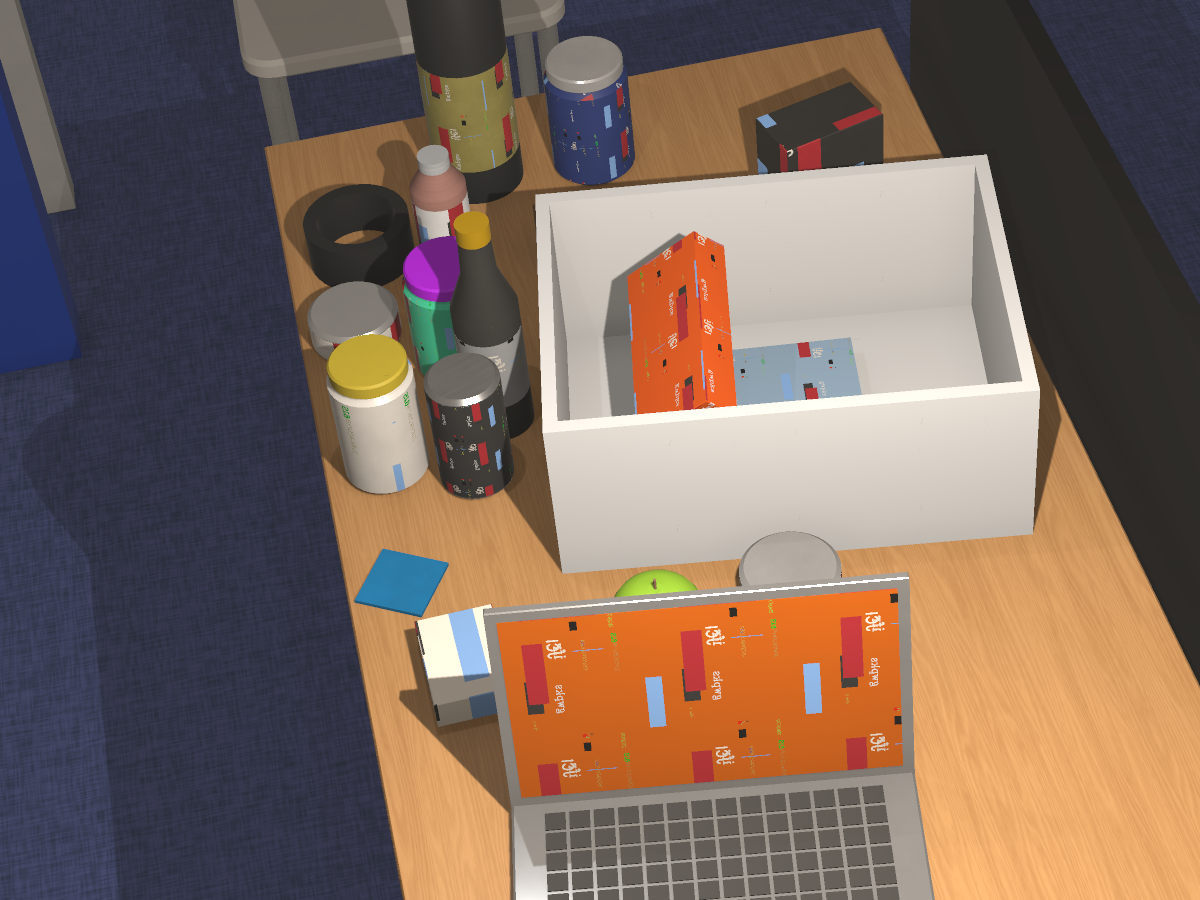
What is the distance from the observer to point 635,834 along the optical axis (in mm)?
2004

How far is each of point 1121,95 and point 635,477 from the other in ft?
6.814

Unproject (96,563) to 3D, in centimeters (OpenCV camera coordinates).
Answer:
(-67.1, 15.1, 347.0)

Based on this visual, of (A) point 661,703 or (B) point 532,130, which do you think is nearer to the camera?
(A) point 661,703

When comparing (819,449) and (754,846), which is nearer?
(754,846)

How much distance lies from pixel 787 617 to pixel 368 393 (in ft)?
1.537

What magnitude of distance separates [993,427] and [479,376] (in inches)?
17.23

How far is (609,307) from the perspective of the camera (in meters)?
2.390

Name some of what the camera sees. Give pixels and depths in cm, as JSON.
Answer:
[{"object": "can", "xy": [352, 315], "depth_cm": 241.8}, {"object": "tile", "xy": [402, 582], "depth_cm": 222.0}]

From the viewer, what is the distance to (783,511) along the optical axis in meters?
2.172

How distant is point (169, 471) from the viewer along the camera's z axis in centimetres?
358.1

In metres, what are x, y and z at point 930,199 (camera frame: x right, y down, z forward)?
(0.294, -0.223, 2.313)

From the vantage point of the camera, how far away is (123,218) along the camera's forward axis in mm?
3975

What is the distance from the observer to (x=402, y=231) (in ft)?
8.138

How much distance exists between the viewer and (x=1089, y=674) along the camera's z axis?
209.3 cm

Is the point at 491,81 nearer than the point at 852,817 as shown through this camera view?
No

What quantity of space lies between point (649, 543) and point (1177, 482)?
0.440m

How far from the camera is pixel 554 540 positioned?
2245mm
